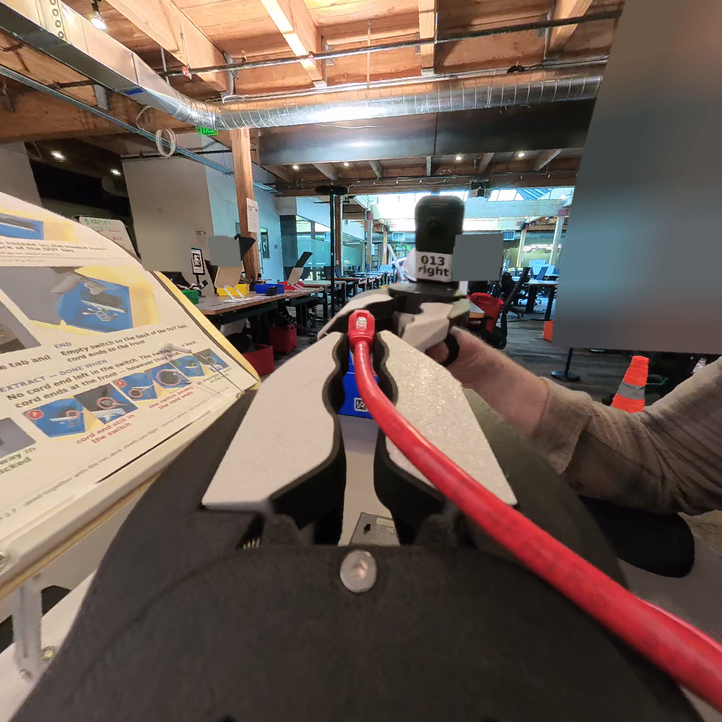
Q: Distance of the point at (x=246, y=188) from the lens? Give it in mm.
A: ~4215mm
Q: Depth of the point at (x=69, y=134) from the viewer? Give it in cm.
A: ~456.0cm
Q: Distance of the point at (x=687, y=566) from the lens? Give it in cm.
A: ~31.7cm
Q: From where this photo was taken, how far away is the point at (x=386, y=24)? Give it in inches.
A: ~125.1in
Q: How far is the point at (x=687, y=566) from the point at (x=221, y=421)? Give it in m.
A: ~0.488m
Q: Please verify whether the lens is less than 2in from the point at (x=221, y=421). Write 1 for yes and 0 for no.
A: 0
